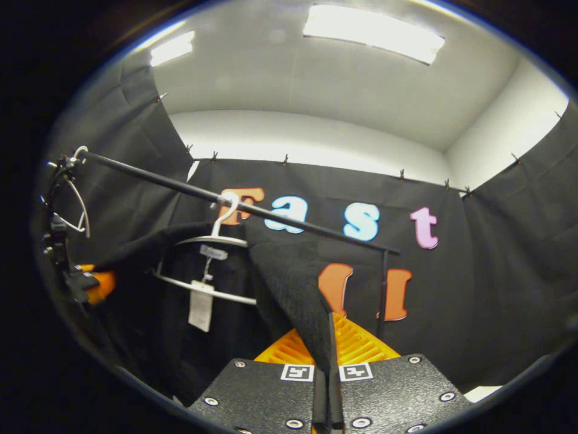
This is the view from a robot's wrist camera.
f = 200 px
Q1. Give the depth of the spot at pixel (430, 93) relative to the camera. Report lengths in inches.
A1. 51.7

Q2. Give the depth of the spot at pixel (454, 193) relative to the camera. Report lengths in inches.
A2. 38.3

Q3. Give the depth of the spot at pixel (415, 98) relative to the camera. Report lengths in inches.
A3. 59.1

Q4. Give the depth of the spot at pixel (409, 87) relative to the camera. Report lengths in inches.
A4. 54.2

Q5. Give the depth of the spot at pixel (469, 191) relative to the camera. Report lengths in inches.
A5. 36.7

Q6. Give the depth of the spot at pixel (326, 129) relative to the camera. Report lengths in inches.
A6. 84.2

